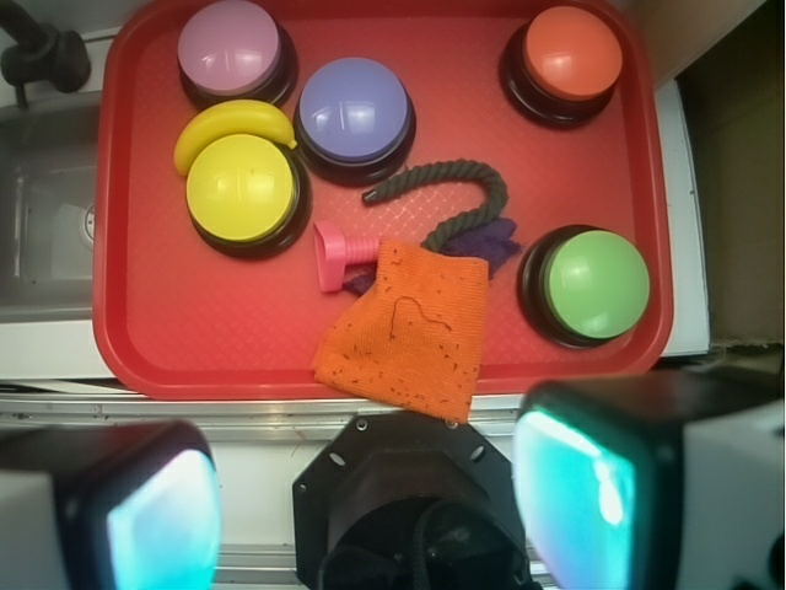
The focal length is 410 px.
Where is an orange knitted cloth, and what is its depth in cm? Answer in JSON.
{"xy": [404, 325], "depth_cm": 24.1}
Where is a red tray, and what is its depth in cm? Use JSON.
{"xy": [136, 320], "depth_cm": 27.3}
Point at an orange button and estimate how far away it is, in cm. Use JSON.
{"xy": [570, 51], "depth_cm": 25.1}
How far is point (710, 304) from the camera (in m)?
0.290
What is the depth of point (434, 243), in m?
0.263
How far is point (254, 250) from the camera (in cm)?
26.5
